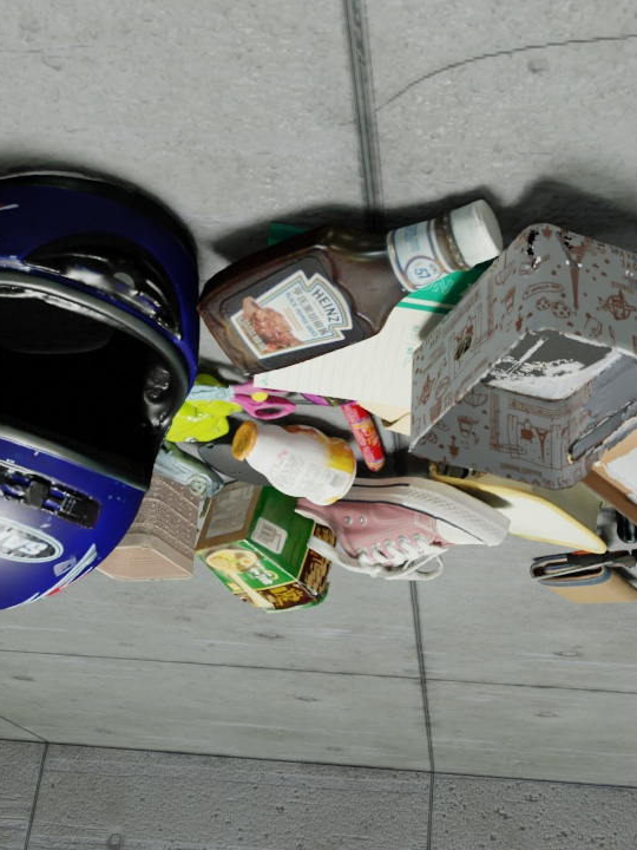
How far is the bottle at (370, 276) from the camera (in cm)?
68.7
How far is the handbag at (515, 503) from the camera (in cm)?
99.4
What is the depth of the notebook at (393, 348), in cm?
75.3
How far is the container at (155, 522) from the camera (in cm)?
103.2
